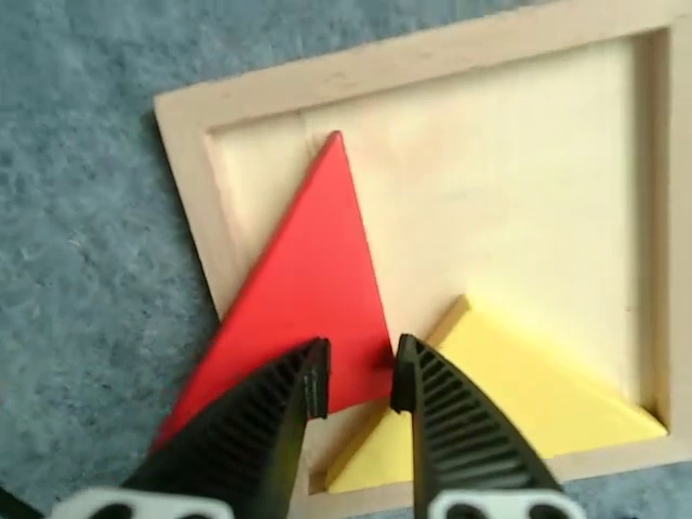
How far off is pixel (48, 427) from whoever took this picture? Roughly is fine. Tell me briefly.
=> 14 cm or so.
Estimate the camera's range to the red triangle seen at (303, 293). Roughly is fine. Tell me briefly.
=> Close to 12 cm.
How far does the camera sit from pixel (460, 236)? Roughly is fine. Tell me briefly.
=> That's 12 cm.
From this vantage point, how far off is the wooden tray seen at (380, 64)? Roughly is fine. Tell me briefly.
=> The camera is 10 cm from the wooden tray seen at (380, 64).
What's the camera's distance to pixel (395, 306)? Roughly is fine. Tell me briefly.
=> I'd say 13 cm.
